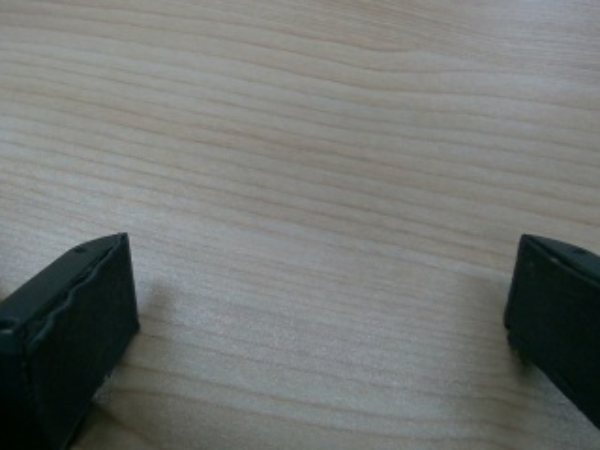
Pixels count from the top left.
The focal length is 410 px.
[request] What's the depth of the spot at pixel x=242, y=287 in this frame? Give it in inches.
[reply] approx. 4.0 in
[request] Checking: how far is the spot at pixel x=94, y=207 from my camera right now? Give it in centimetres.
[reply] approx. 11.0 cm
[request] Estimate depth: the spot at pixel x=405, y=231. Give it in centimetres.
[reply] approx. 10.9 cm
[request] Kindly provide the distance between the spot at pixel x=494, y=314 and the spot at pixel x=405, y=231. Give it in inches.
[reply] approx. 1.1 in
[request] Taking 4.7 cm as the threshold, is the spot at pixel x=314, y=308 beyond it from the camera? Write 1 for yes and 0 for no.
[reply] 1
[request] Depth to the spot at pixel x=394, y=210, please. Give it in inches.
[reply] approx. 4.4 in
